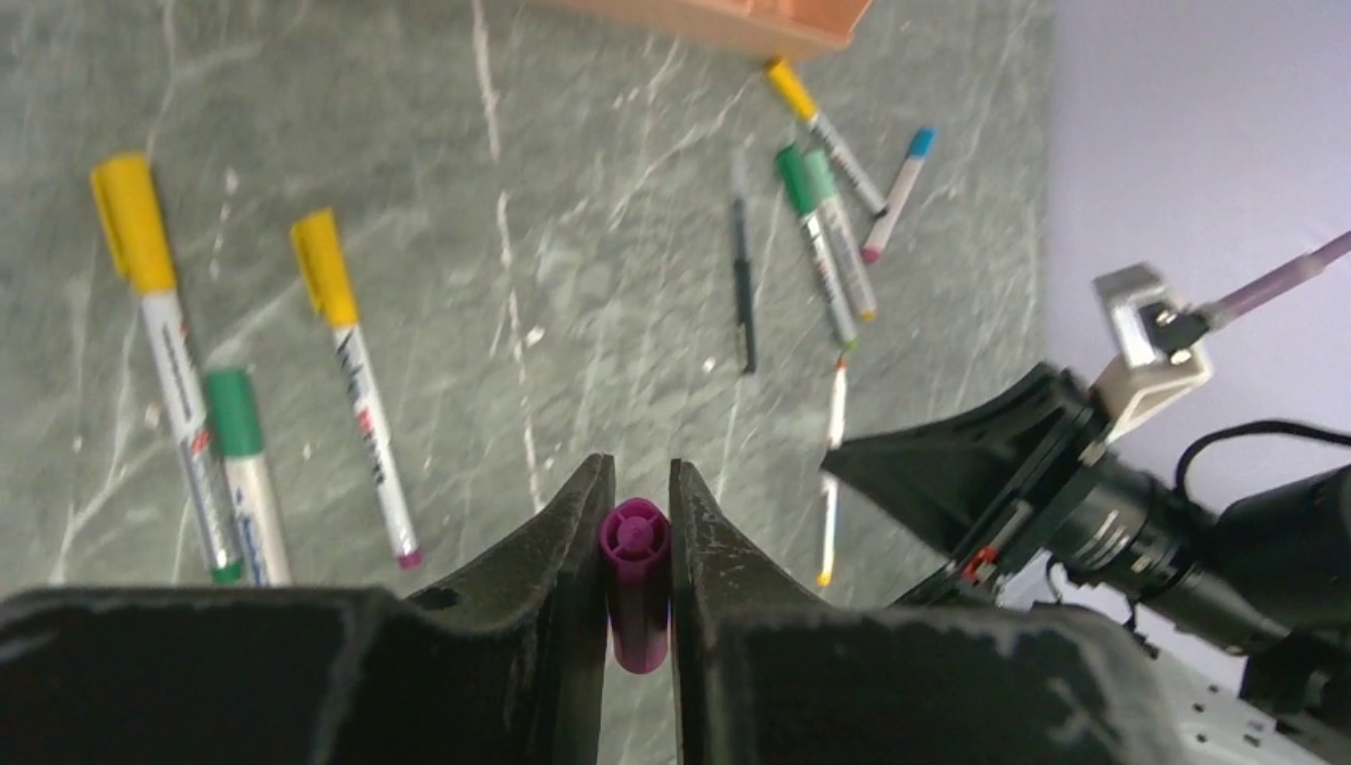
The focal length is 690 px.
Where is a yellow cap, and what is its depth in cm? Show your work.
Pixel: (120, 179)
Edge pixels: (114, 155), (149, 293)
Apparent span = √((149 - 114)² + (293 - 155)²) = 142 px
Actual span ≈ 4.1 cm
Distance from the camera = focal length · actual span / apparent span = 690 · 4.1 / 142 = 19.9 cm
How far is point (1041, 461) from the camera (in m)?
0.310
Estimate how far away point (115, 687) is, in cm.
3.1
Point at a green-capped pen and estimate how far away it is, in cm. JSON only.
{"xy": [791, 158], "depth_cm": 40.7}
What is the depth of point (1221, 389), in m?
0.653
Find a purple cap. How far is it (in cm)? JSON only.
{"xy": [634, 529], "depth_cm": 11.8}
